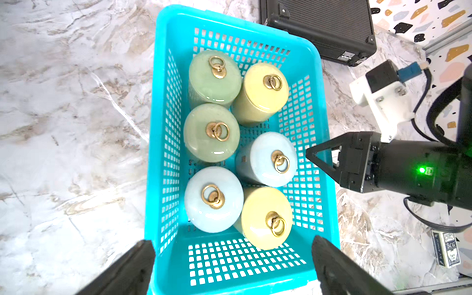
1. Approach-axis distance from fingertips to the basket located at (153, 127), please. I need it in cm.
11.7 cm
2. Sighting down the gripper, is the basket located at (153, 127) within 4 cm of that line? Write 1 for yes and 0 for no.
0
